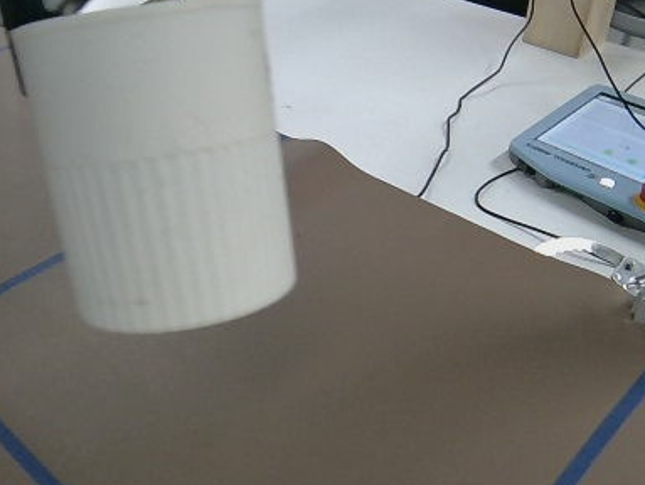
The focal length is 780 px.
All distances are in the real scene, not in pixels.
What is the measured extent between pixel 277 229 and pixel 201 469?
0.23 metres

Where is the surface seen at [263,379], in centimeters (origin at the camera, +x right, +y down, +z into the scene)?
(-4.0, 9.3, 52.5)

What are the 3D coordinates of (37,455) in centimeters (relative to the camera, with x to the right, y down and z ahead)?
(-17.5, 13.1, 46.6)

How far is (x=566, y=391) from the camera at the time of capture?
0.53 metres

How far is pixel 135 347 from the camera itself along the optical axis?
543 mm

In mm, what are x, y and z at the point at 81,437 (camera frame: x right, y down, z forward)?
(-152, 123, 479)

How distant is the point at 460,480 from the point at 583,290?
210mm

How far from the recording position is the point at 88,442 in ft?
1.56

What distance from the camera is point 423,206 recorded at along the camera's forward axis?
0.69 metres

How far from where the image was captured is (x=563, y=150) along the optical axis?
3.029 feet

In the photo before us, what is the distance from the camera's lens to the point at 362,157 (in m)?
0.96

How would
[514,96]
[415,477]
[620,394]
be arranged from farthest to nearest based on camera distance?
1. [514,96]
2. [620,394]
3. [415,477]

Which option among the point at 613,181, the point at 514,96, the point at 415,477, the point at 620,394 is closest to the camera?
the point at 415,477

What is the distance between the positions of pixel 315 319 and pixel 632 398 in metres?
0.22

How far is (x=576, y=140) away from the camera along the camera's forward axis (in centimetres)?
94.2

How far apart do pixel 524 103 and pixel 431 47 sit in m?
0.21

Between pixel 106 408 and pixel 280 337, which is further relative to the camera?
pixel 280 337

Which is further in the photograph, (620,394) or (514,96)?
(514,96)

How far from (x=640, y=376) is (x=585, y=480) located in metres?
0.10

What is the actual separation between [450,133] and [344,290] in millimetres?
471

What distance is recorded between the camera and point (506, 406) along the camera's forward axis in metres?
0.52

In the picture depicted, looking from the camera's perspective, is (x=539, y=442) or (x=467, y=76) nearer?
(x=539, y=442)

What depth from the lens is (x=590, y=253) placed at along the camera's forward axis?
0.78 m
